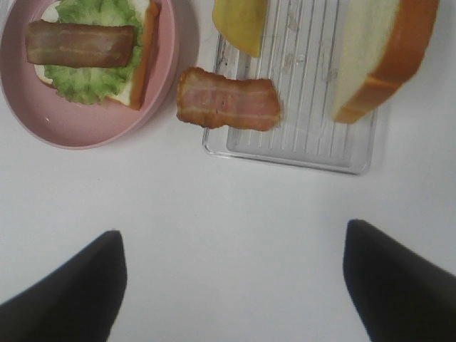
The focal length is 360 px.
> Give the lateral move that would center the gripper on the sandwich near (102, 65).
Left: 11.7 centimeters
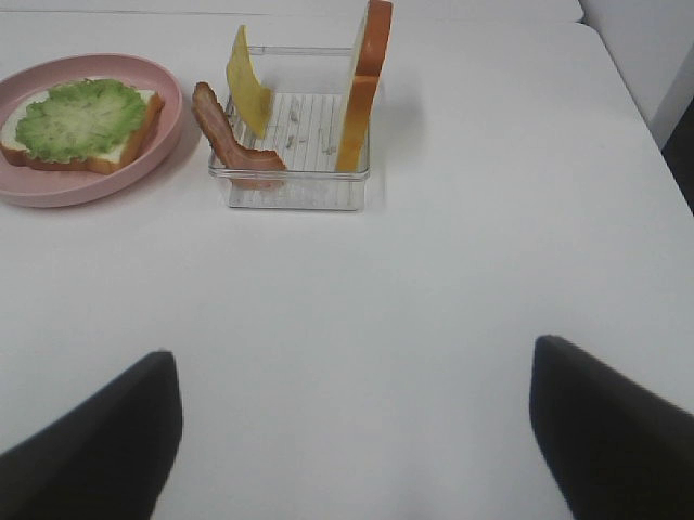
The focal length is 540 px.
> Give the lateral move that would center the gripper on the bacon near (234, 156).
Left: 8.8 centimeters
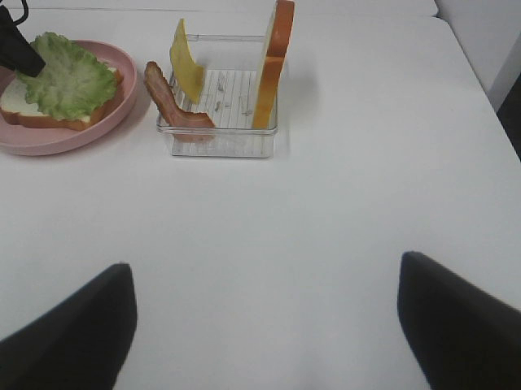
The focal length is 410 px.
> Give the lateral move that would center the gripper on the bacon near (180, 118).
Left: 8.3 centimeters
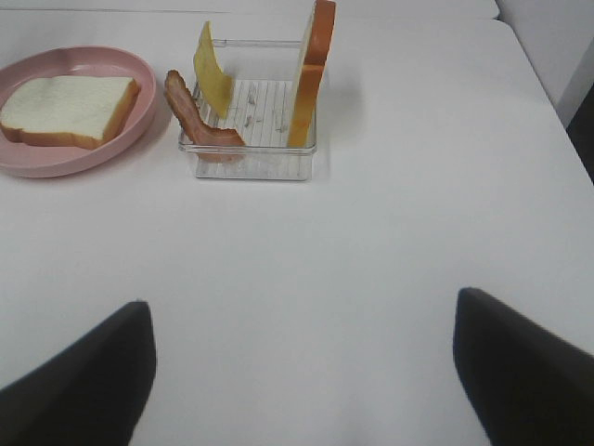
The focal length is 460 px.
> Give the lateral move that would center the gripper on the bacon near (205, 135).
Left: 8.3 centimeters
